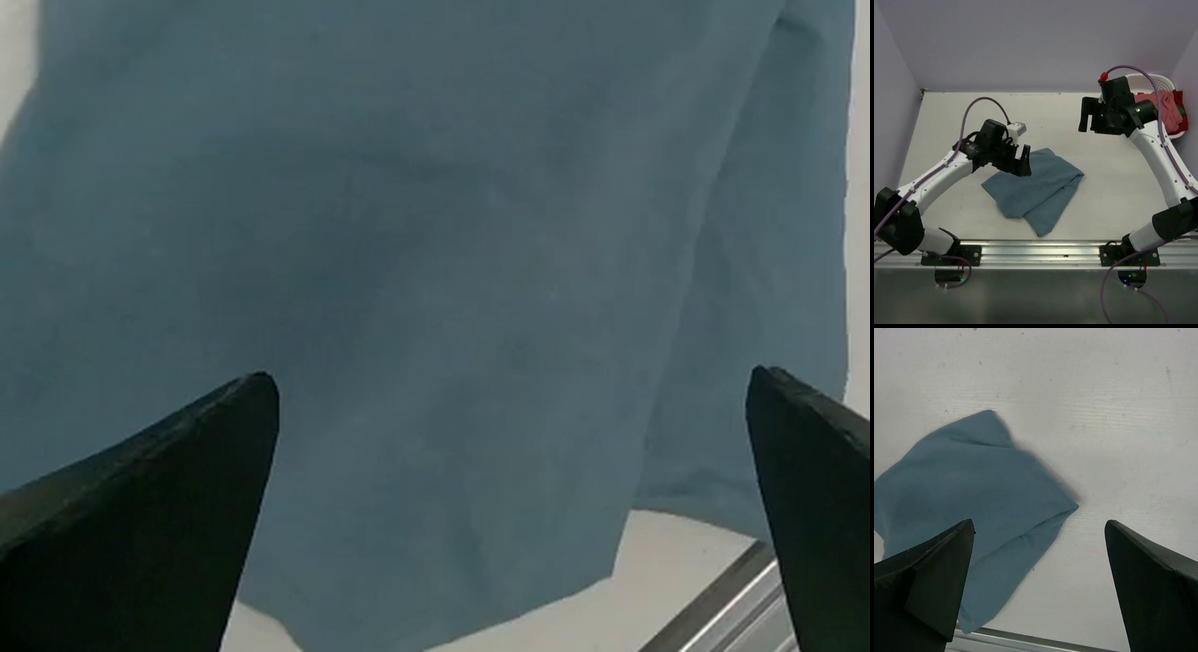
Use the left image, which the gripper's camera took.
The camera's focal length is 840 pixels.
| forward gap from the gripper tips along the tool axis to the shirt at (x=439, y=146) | 124 millimetres. |
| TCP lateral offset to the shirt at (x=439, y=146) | 30 millimetres left. |
